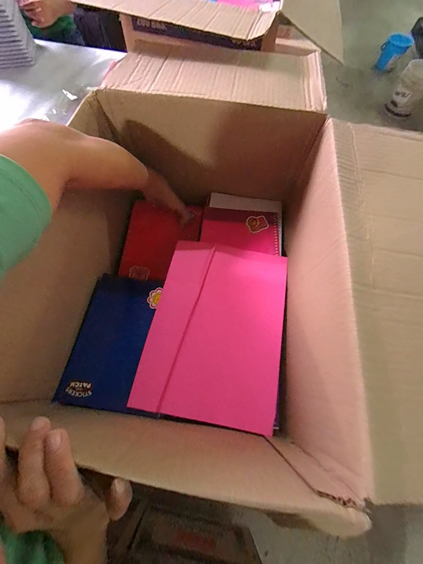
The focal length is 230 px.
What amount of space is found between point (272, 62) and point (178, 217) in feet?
0.99

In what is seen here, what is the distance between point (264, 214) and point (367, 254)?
0.25 meters

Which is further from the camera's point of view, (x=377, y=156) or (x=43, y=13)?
(x=43, y=13)

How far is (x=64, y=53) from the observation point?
805mm

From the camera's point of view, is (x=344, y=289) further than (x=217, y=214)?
No

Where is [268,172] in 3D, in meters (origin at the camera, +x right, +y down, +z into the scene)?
(0.106, -0.207, 0.420)

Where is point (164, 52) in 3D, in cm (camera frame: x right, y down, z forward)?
(-8.0, -38.8, 37.1)

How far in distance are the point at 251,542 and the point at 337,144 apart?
1.16 meters

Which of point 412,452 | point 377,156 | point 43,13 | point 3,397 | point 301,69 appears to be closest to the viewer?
point 412,452

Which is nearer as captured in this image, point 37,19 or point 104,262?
point 104,262

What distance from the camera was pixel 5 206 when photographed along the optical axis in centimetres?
16.4

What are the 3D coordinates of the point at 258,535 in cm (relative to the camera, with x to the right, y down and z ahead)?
(20.6, 111.6, 103.9)

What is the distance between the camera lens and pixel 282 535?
1.02 m

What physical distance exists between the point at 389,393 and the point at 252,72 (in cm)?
46.6

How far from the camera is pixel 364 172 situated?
27.9cm

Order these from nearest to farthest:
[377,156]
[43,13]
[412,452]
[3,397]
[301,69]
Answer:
[412,452]
[3,397]
[377,156]
[301,69]
[43,13]

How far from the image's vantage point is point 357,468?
7.01 inches

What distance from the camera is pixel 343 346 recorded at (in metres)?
0.21

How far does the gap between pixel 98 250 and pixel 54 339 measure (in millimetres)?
159

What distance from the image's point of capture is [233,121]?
349 mm

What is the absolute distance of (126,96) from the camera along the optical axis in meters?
0.32

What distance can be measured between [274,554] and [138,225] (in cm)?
140.9

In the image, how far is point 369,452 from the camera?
0.17 m
